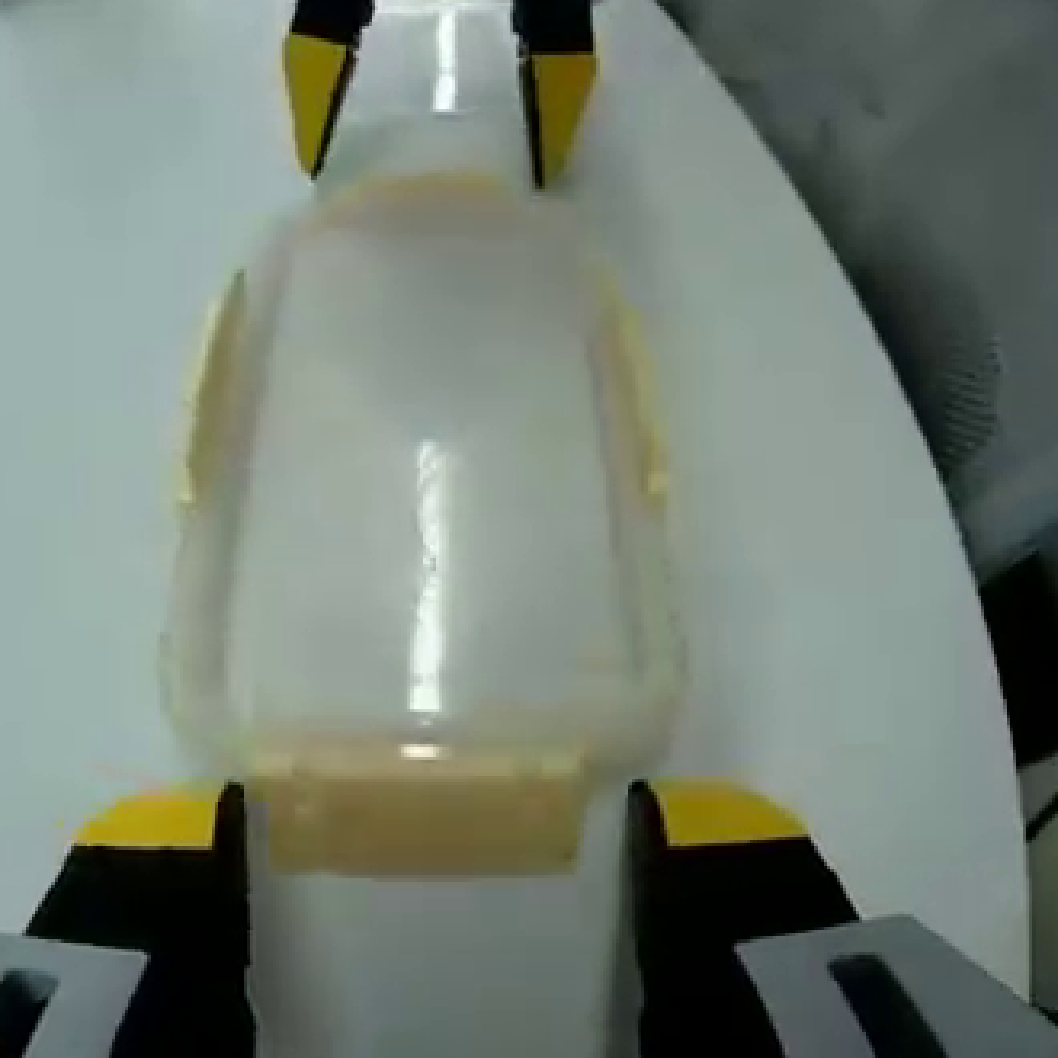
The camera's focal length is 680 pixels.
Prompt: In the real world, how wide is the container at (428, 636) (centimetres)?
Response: 11.7

